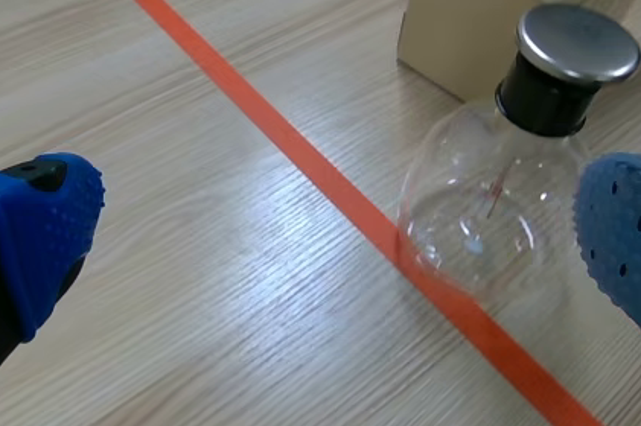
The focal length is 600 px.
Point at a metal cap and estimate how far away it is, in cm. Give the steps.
Location: (577, 44)
Endpoints: (518, 26), (637, 65)
Span in pixels = sqrt((637 - 518)^2 + (65 - 26)^2) = 125 px
True span ≈ 4.7 cm
Distance = focal length * true span / span in pixels = 600 * 4.7 / 125 = 22.6 cm
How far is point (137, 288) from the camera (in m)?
0.330
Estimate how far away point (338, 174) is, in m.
0.383
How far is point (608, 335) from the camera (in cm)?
31.7
